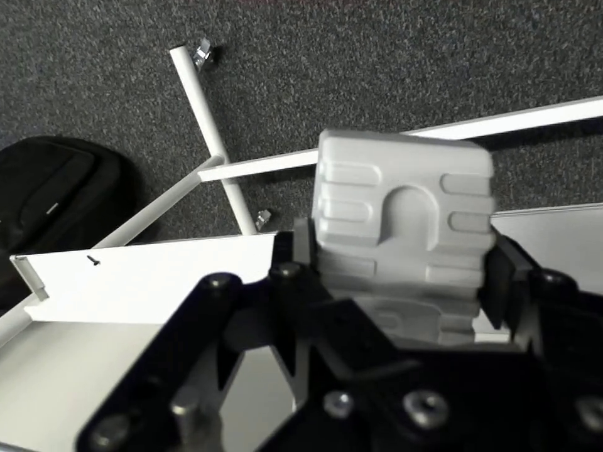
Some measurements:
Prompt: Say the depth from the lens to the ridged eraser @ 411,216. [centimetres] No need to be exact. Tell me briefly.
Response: Close to 15 cm.

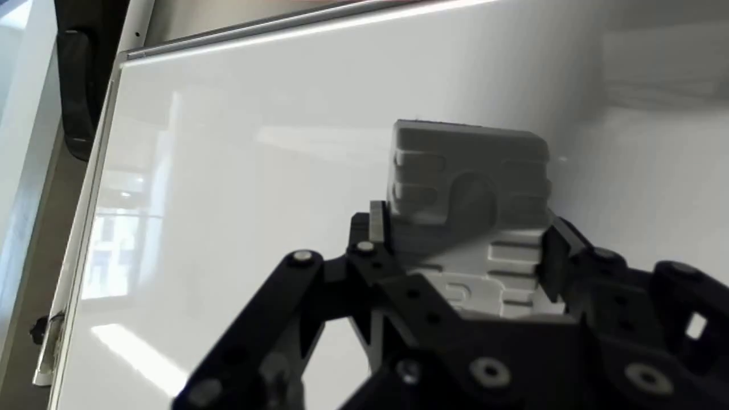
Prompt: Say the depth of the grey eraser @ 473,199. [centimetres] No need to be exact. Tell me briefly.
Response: Close to 15 cm.

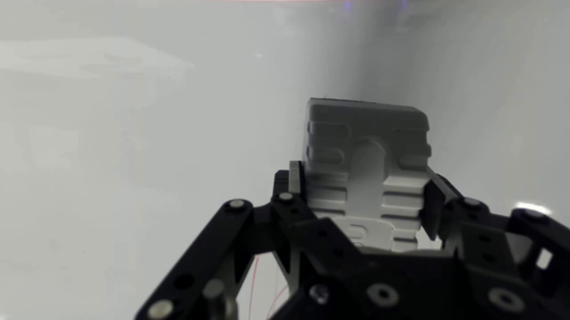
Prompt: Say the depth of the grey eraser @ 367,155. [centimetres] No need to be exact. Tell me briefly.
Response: Close to 15 cm.

